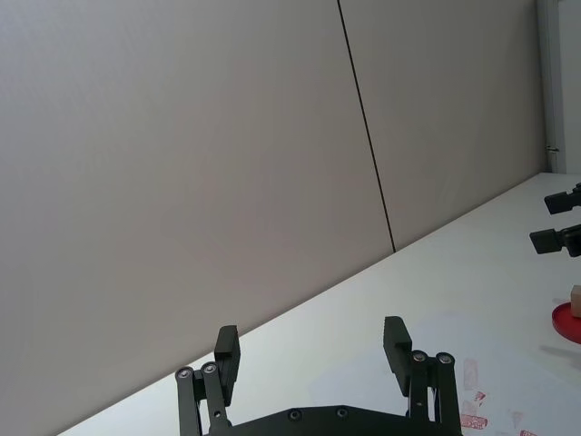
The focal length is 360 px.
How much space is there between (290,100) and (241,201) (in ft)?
0.517

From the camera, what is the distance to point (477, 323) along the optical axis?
1.355 feet

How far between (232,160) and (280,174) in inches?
2.87

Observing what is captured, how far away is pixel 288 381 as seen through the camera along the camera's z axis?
15.86 inches

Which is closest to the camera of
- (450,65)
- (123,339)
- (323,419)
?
(323,419)

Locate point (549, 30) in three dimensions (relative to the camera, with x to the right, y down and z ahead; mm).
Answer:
(493, -348, 679)

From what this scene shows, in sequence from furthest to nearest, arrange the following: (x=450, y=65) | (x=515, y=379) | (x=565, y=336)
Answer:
(x=450, y=65)
(x=565, y=336)
(x=515, y=379)

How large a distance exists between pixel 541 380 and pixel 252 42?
0.492 meters

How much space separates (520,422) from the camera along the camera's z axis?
0.295m

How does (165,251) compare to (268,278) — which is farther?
(268,278)

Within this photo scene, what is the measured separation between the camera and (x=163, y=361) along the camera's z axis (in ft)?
1.555

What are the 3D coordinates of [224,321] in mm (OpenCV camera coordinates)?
(-95, 153, 503)

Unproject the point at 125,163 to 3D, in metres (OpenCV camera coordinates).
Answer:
(-0.197, -0.058, 0.422)

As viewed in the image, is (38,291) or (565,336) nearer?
(565,336)

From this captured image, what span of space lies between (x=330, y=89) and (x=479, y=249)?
338mm

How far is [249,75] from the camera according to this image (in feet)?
1.546

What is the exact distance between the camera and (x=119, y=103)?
0.410 meters

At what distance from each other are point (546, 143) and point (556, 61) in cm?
16.9

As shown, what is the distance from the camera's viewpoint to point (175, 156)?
445 mm

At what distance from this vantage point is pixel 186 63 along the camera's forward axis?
43.6 centimetres

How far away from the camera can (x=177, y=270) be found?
46.6cm

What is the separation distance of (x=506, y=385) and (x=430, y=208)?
363mm

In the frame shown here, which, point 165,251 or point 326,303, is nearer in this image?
point 165,251
